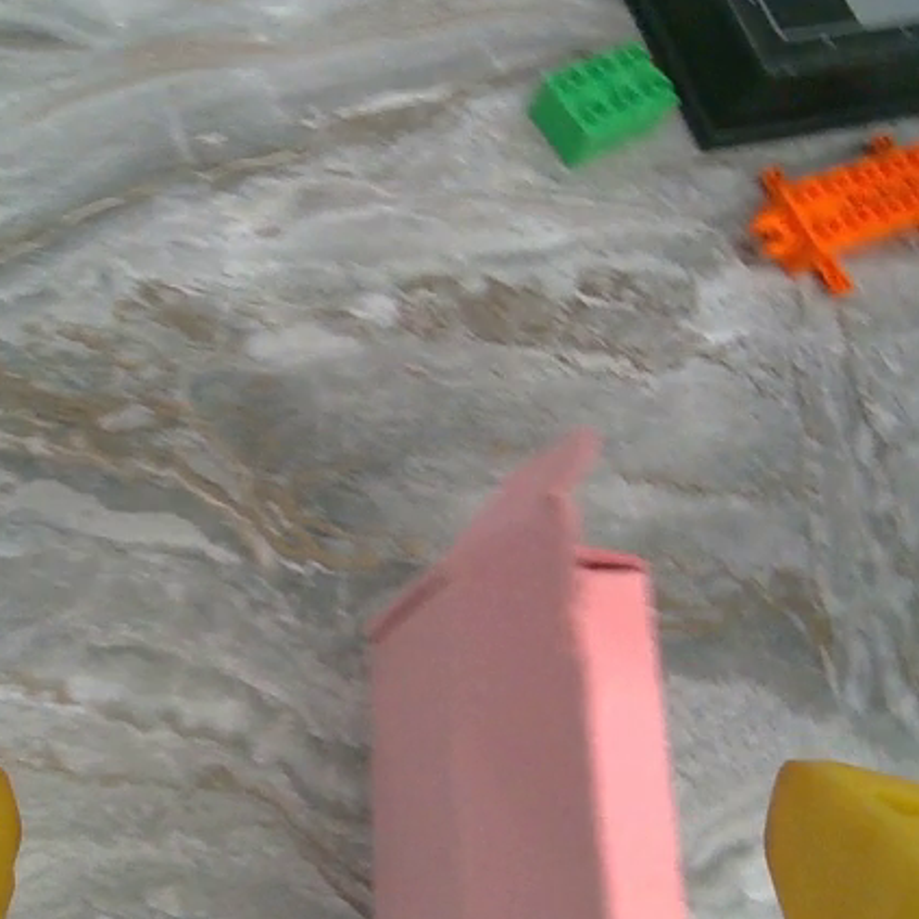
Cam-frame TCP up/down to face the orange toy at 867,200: up
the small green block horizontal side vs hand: right
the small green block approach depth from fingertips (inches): 11.4
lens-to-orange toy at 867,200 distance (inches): 13.3
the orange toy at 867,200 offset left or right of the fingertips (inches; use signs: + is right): +7.5
